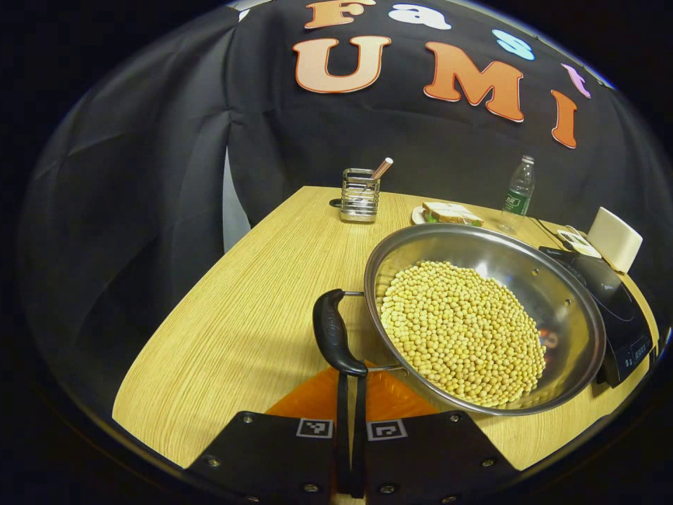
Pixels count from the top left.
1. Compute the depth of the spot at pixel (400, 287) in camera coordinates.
24.3 cm
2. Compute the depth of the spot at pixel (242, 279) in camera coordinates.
27.5 cm
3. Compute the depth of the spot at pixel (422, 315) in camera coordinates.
21.0 cm
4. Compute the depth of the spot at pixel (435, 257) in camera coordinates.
28.5 cm
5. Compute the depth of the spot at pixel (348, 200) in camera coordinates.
42.3 cm
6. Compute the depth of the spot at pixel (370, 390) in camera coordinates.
10.1 cm
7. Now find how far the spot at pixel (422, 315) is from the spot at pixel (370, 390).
13.1 cm
